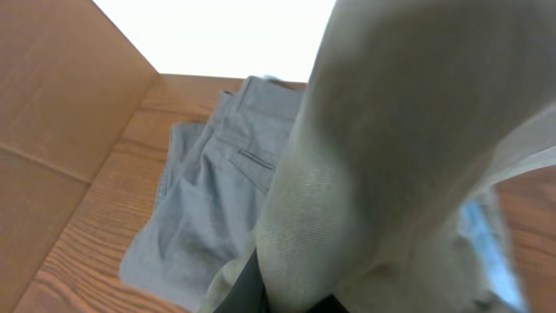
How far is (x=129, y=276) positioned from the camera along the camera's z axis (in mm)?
297

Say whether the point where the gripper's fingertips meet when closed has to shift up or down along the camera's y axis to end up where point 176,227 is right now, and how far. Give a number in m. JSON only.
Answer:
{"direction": "down", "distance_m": 0.043}

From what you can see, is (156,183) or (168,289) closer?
(168,289)

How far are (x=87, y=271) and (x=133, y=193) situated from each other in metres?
0.11

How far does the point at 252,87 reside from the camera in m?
0.34

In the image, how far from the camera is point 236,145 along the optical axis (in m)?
0.32

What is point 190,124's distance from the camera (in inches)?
15.03

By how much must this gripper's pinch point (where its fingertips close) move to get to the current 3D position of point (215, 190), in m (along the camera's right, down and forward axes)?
(-0.068, 0.002, 0.208)

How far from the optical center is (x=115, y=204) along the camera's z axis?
15.00 inches

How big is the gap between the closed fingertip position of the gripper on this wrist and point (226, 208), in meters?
0.20

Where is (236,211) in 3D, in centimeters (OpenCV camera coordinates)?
(-4.4, 5.5, 28.7)

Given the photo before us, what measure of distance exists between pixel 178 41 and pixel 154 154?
161 millimetres

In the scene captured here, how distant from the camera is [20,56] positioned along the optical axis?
32.1 cm

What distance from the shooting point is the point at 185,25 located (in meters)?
0.35

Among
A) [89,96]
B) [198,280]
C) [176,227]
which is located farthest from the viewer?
[89,96]

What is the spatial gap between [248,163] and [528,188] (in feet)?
0.88

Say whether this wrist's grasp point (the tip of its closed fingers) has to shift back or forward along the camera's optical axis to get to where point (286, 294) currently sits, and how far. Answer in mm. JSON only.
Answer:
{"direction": "back", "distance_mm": 30}

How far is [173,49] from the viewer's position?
0.41 meters

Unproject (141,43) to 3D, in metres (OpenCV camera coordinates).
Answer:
(-0.207, -0.169, 0.417)

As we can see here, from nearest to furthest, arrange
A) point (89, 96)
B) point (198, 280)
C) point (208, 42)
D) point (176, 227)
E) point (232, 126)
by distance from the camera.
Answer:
1. point (198, 280)
2. point (176, 227)
3. point (232, 126)
4. point (208, 42)
5. point (89, 96)

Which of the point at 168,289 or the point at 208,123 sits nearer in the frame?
the point at 168,289

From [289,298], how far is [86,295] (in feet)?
1.23

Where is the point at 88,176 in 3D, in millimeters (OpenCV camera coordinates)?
(-282, 29, 411)

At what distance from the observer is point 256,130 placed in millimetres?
324

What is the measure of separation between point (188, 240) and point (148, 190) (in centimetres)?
12.2

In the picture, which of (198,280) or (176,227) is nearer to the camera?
(198,280)

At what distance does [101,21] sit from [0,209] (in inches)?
10.59
